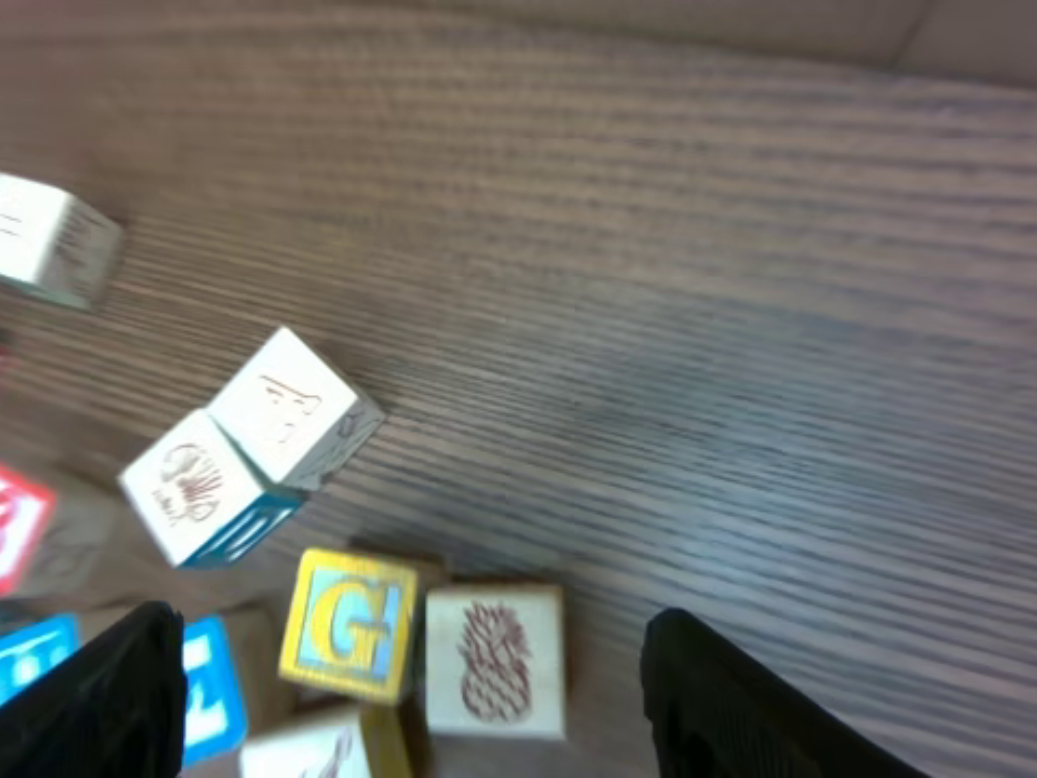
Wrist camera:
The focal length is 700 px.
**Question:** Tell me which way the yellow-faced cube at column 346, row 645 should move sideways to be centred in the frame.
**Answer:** Right

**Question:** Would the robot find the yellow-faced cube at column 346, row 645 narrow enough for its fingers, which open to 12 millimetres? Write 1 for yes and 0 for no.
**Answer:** 0

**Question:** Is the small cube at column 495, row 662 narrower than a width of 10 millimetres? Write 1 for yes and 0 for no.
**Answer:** 0

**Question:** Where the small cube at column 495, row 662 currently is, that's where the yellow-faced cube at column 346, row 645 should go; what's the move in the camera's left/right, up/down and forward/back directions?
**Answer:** Right by 34 millimetres, down by 1 millimetre and back by 8 millimetres

